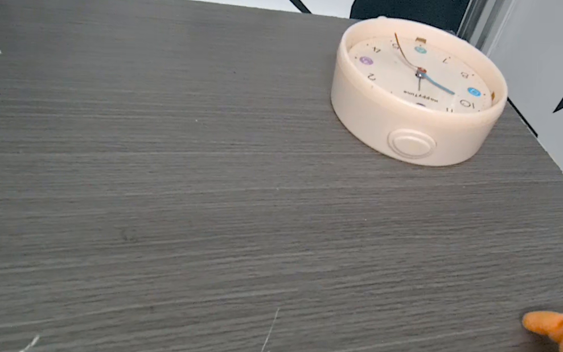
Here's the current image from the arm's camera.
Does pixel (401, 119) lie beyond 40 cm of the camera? No.
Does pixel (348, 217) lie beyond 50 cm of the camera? No.
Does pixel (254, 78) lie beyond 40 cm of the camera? No.
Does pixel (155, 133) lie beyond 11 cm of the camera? Yes.
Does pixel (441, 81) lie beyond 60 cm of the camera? No.
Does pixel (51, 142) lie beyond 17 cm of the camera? Yes.
